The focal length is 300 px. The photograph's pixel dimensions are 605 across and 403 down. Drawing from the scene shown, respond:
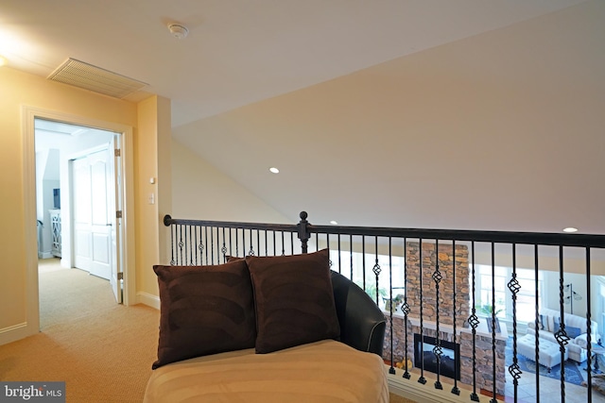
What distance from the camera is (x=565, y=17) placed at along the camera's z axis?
6.37 feet

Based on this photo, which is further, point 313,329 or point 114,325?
point 114,325

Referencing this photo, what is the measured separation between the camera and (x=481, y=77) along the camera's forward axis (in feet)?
8.57

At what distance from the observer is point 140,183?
11.4 feet

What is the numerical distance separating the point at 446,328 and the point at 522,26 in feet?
19.3

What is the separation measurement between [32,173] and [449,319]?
7448 mm

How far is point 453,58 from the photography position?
97.3 inches

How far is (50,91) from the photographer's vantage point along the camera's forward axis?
2.86 m

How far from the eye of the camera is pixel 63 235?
5551mm

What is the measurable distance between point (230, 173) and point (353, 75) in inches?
144

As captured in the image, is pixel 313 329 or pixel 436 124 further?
pixel 436 124

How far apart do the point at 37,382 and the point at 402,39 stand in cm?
346

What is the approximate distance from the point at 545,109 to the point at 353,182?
2712 mm

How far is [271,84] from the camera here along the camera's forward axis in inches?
122

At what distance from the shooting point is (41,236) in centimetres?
648

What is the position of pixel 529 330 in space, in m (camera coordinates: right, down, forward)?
(6.46, 3.68, 8.48)

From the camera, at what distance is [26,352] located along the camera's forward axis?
237 centimetres

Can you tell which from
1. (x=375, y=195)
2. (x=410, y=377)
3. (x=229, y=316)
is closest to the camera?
(x=229, y=316)

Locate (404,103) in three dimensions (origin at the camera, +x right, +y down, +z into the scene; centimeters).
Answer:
(108, -105, 317)

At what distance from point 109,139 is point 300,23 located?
3.22 m

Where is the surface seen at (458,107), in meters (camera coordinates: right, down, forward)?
(1.58, -0.96, 3.02)

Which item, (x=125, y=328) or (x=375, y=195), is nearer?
(x=125, y=328)

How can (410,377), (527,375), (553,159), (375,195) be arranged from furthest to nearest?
(527,375) > (375,195) > (553,159) > (410,377)
